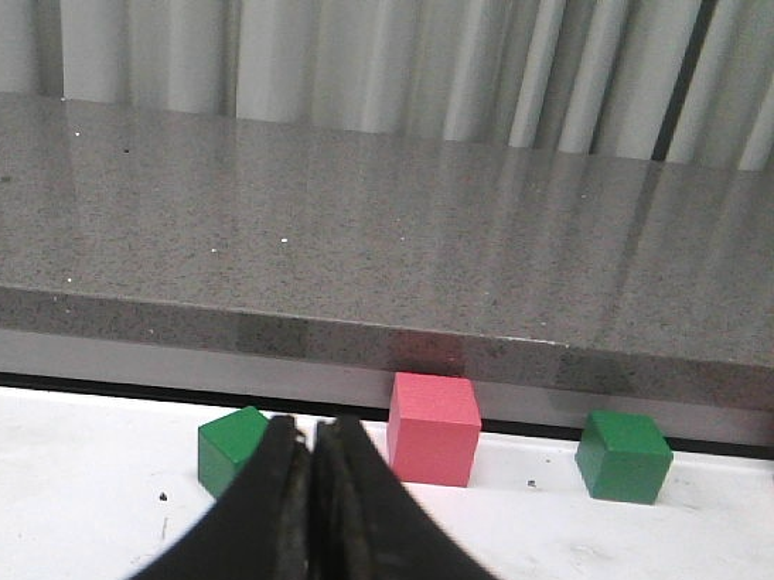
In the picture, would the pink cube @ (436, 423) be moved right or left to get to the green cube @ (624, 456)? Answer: Right.
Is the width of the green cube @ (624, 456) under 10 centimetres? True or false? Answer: True.
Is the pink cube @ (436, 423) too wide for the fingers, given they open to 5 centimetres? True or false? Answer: True.
